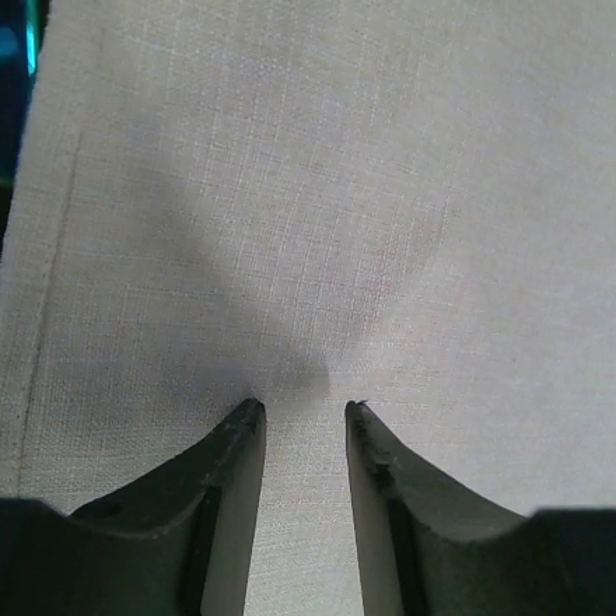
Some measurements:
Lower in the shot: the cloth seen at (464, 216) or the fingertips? the fingertips
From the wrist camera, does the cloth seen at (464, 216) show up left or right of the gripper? right
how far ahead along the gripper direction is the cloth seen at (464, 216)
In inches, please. 2.2
